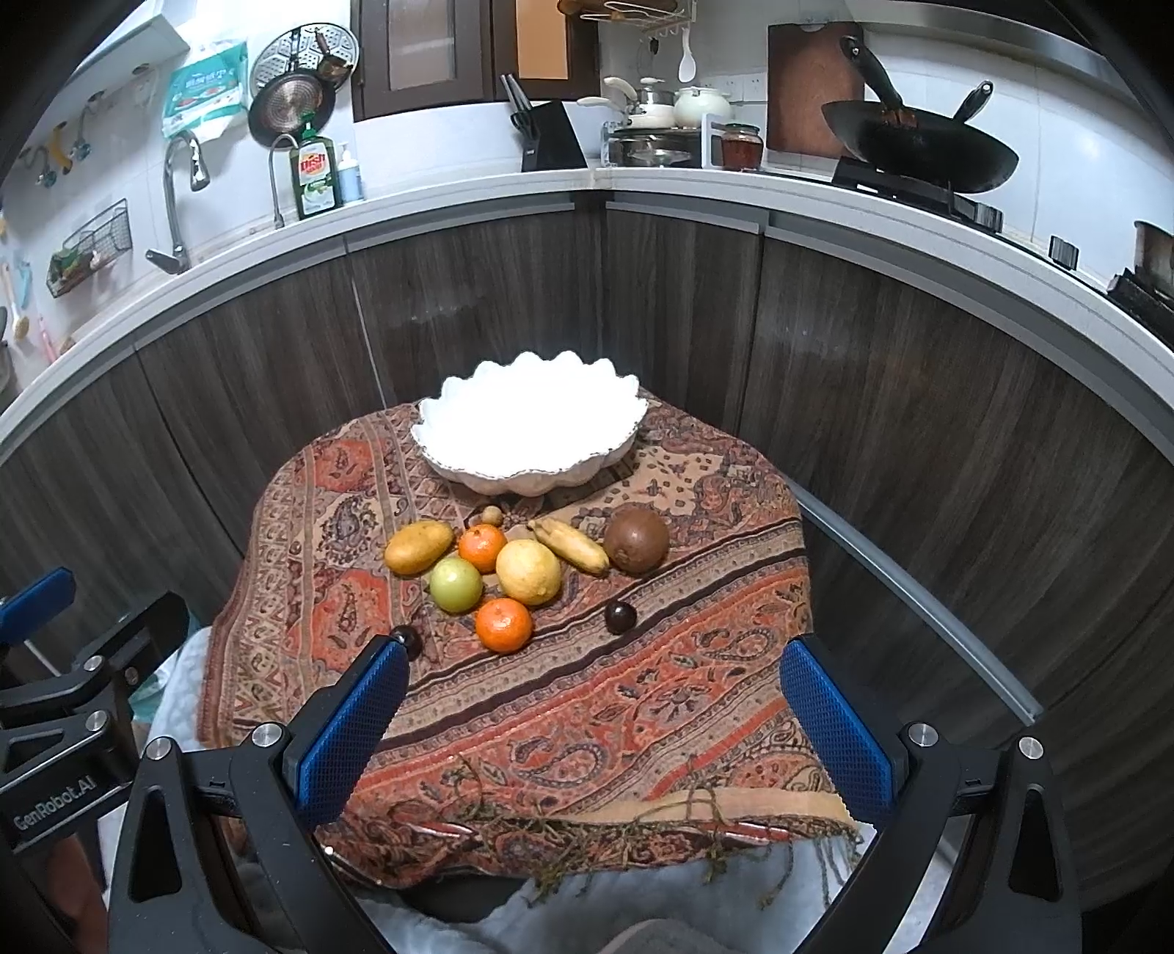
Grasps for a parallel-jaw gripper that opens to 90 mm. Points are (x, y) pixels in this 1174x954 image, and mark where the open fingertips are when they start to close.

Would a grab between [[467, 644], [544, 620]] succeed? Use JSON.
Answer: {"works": true}

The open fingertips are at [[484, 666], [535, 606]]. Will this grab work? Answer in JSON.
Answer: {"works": true}

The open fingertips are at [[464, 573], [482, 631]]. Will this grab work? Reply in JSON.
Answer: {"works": false, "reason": "blocked"}

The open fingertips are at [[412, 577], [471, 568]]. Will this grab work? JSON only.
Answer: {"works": false, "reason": "blocked"}

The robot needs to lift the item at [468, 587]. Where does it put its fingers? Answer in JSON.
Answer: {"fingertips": [[423, 605], [493, 579]]}

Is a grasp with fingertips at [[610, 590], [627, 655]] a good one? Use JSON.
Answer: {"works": true}

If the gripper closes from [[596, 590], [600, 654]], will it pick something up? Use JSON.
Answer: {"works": false, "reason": "slips"}

